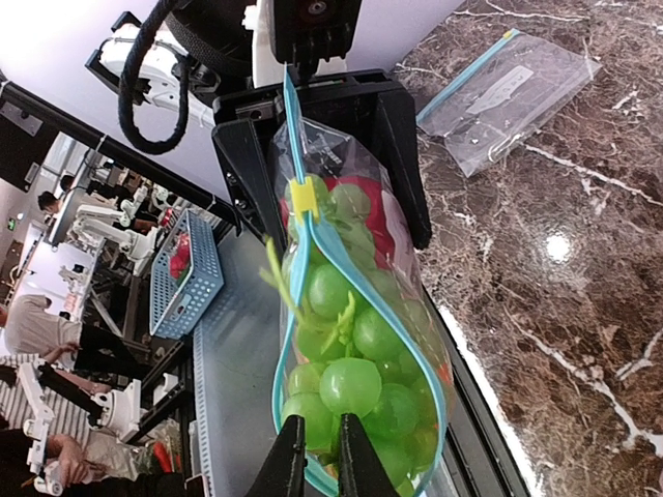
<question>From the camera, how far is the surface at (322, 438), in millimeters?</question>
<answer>91 mm.</answer>
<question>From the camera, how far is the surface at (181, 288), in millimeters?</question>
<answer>672 mm.</answer>
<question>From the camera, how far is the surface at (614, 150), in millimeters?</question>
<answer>261 mm.</answer>
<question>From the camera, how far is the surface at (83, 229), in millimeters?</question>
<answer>1088 mm.</answer>
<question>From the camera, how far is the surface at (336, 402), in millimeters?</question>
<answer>92 mm.</answer>
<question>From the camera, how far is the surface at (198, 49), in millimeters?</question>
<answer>195 mm.</answer>
